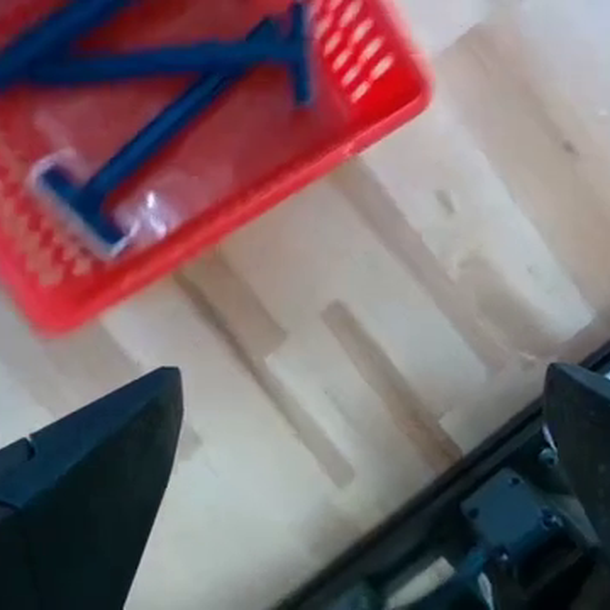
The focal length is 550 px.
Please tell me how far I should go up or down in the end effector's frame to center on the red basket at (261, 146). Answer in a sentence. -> It's 1.4 inches up.
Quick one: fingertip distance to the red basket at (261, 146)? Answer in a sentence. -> Distance is 6.0 inches.
